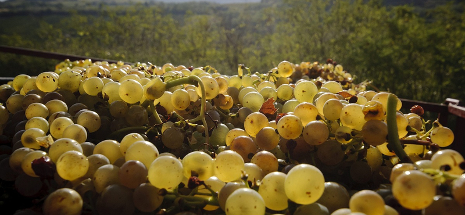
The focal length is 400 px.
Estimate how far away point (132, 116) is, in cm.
21.0
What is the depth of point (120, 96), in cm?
22.3
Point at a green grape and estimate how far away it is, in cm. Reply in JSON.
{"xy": [414, 189], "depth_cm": 13.0}
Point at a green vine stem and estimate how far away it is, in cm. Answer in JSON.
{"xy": [394, 130], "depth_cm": 17.0}
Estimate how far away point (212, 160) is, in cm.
17.3
